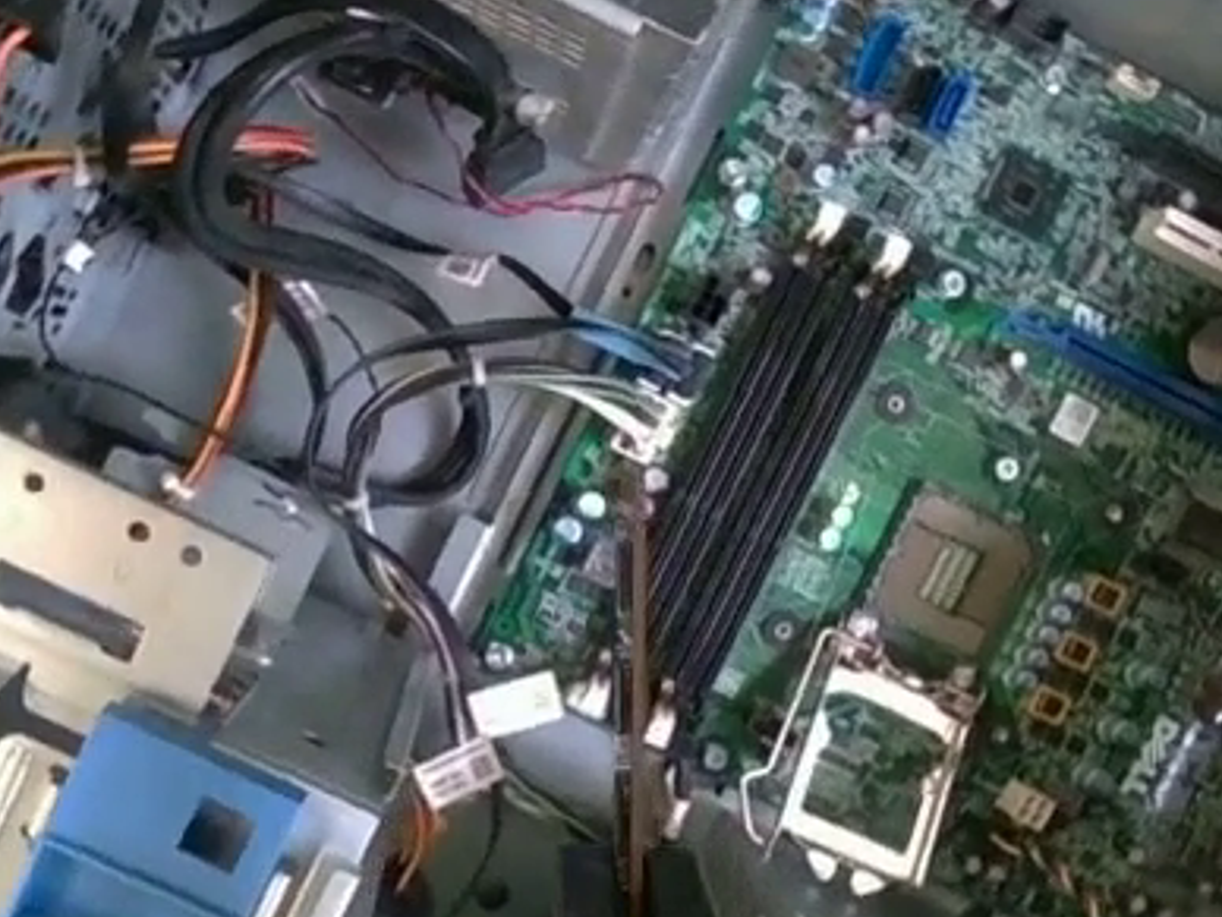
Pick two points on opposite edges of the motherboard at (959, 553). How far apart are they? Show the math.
Physical span ≈ 24.6 cm
Edge pixels: (802, 846), (1202, 105)
Span in the image = √((1202 - 802)² + (846 - 105)²) = 842 px
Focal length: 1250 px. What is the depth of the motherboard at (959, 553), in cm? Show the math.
Distance = focal length · physical span / span in the image = 1250 · 24.6 / 842 = 36.5 cm
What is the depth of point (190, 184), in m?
0.260
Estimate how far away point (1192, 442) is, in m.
0.373
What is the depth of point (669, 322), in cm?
35.9
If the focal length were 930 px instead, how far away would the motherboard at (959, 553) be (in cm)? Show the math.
Distance = focal length · physical span / span in the image = 930 · 24.6 / 842 = 27.2 cm
